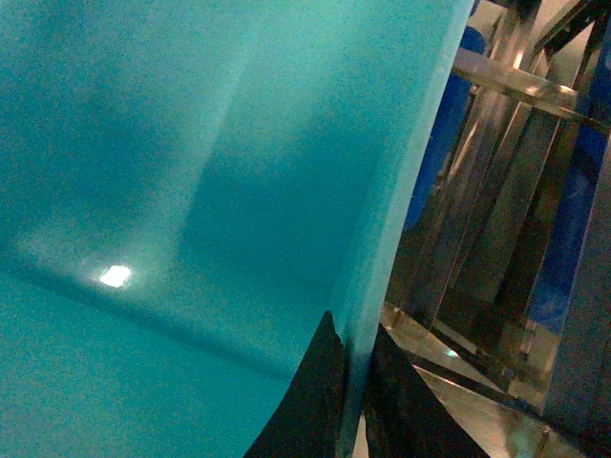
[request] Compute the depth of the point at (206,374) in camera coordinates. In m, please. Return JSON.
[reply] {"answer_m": 0.173}
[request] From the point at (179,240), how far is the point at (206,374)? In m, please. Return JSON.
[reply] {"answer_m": 0.067}
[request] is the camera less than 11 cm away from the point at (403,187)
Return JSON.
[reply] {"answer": true}
